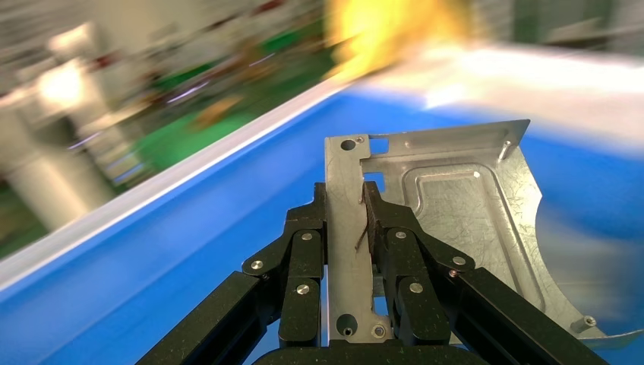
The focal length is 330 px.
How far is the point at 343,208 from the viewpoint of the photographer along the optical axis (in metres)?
0.155

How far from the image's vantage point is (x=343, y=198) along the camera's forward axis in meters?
0.159

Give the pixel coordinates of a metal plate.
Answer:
[447,220]

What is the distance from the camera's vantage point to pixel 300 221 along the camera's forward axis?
13.0 cm
